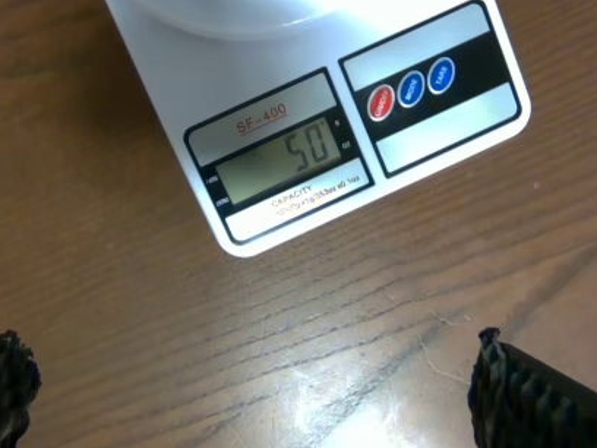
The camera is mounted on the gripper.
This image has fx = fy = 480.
Give the two-axis move, ignoring depth, that centers the gripper on the white scale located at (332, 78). I need it in centimeters. Answer: 3.3cm right and 3.0cm up
If I'm looking through this camera, how far away is the white scale? I need it in centimeters. Answer: around 20.2cm
